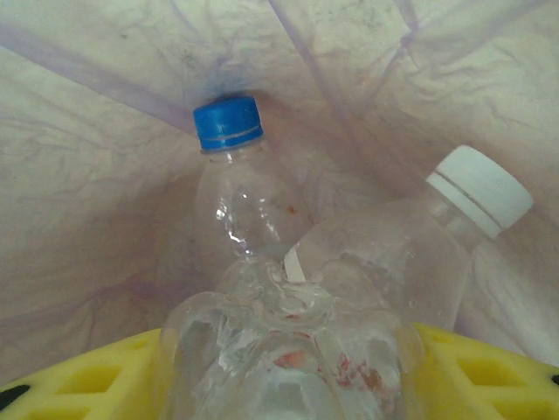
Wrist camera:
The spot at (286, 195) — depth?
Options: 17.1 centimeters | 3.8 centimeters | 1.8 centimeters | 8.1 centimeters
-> 17.1 centimeters
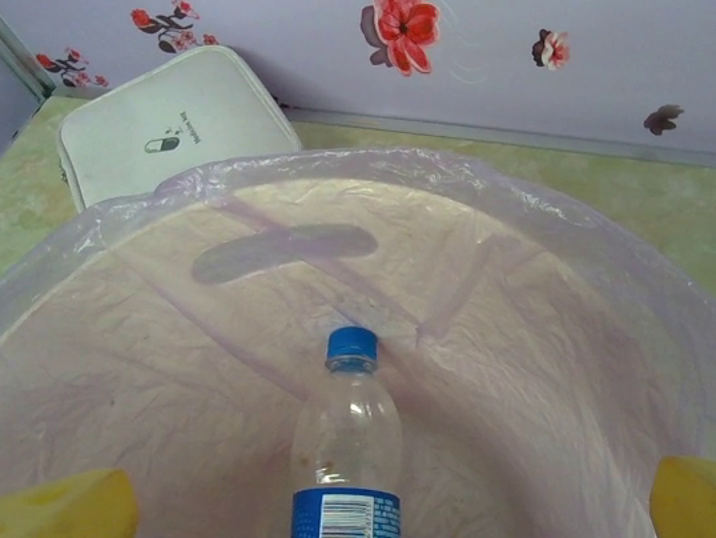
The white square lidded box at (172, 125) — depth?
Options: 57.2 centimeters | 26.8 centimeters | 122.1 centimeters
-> 57.2 centimeters
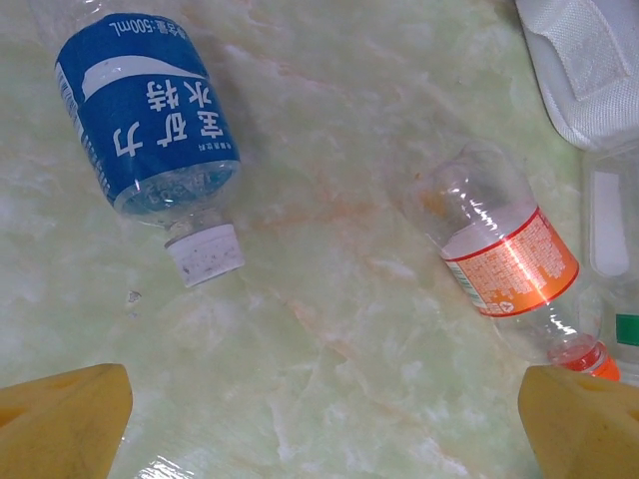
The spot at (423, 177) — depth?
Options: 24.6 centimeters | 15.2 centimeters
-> 24.6 centimeters
